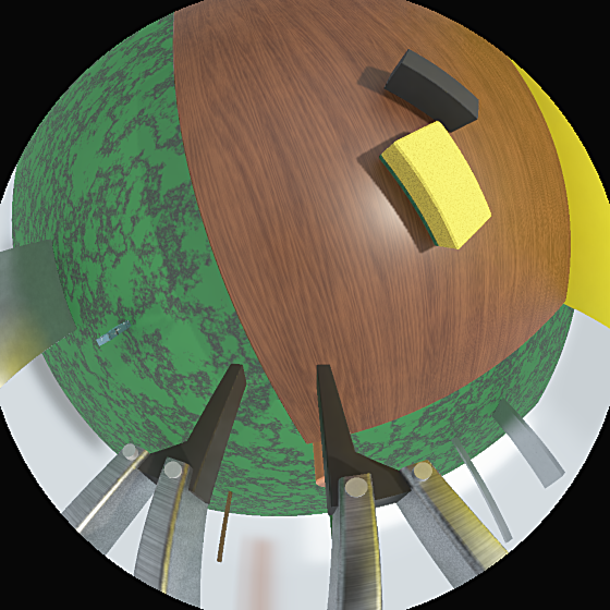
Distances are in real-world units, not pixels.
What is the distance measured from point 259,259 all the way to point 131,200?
114.7 centimetres

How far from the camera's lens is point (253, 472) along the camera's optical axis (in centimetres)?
147.7

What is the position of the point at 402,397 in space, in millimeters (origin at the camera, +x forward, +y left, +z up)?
(240, -139, -131)

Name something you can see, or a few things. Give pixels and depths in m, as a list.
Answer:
- sponge (438, 184): 0.119 m

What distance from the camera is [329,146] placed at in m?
0.14

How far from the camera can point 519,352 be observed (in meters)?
1.16

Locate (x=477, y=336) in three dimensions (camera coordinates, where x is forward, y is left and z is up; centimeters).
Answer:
(21.5, -25.5, -4.6)

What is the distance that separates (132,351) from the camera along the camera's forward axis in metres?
0.97

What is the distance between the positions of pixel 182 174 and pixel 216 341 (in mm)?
855

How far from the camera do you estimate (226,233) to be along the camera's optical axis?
164 millimetres

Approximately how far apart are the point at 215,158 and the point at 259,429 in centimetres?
149.4

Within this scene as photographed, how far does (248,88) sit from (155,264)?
0.99m

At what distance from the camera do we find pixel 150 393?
109.8 cm

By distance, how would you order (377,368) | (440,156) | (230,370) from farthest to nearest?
(377,368) → (440,156) → (230,370)

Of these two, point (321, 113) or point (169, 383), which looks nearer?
point (321, 113)

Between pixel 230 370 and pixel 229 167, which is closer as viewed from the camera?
pixel 230 370

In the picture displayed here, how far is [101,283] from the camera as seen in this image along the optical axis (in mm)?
809

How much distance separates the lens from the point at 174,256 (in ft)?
2.63
